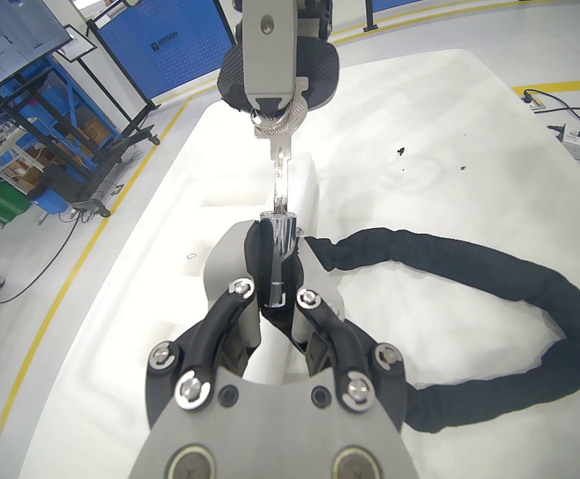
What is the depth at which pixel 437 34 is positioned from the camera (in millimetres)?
1640

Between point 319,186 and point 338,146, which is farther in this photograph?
point 338,146

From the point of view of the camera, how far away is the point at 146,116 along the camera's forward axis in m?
3.050

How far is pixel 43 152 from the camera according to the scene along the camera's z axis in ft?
5.835

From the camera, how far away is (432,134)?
0.940ft

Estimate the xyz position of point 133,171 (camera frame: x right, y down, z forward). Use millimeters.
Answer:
(-1420, -707, 2081)

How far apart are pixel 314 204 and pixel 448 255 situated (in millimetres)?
152

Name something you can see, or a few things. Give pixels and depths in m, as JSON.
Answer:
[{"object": "key", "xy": [282, 173], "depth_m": 0.111}]

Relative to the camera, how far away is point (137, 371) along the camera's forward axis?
0.602ft

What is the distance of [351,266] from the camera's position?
0.211 metres

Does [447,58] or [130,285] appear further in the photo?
[447,58]

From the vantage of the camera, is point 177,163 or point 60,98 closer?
point 177,163

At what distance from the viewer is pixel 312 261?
0.103 meters

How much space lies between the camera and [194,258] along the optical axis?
0.248m

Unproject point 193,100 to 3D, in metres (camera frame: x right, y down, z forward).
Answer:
(-1.080, -1.829, 2.697)

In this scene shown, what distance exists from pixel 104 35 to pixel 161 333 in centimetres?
393.8

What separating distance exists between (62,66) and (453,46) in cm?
365.6

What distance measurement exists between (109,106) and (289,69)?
3.679m
